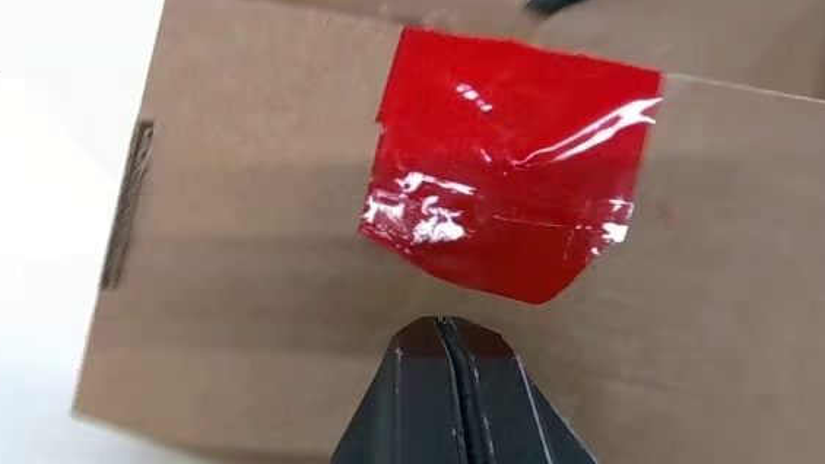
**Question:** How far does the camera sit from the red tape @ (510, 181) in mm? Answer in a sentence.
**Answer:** It's roughly 93 millimetres from the lens.

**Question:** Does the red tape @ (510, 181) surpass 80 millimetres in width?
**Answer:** no

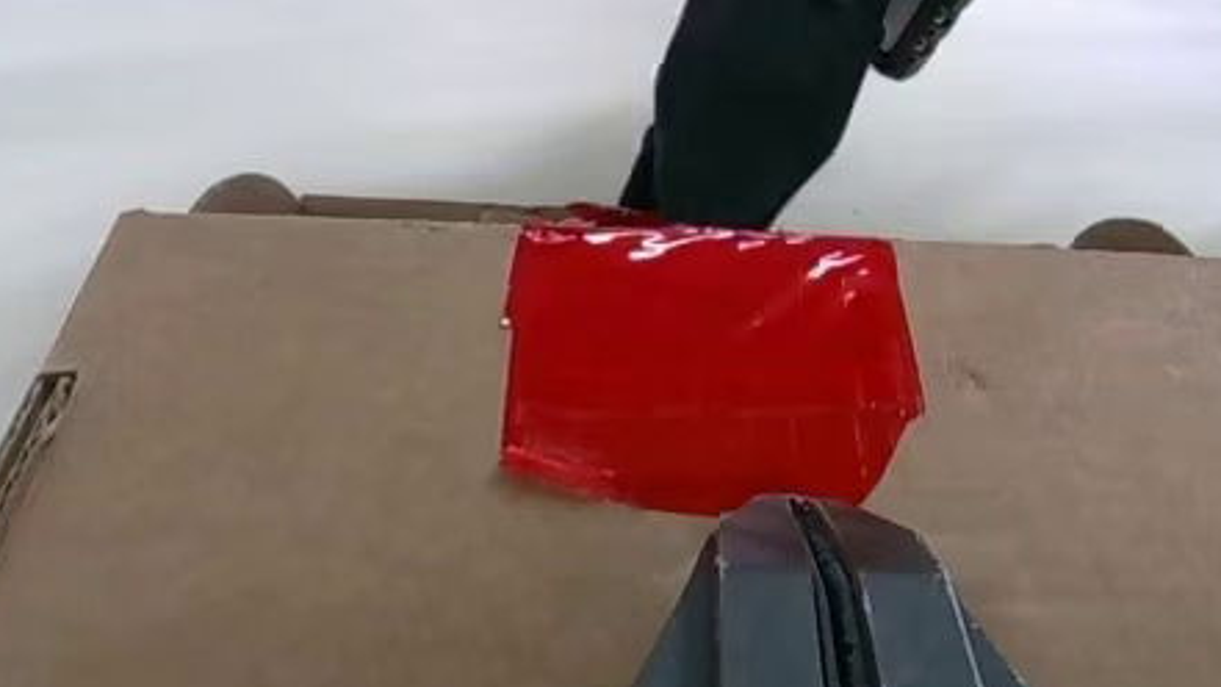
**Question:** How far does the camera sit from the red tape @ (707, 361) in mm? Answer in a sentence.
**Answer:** It's roughly 119 millimetres from the lens.

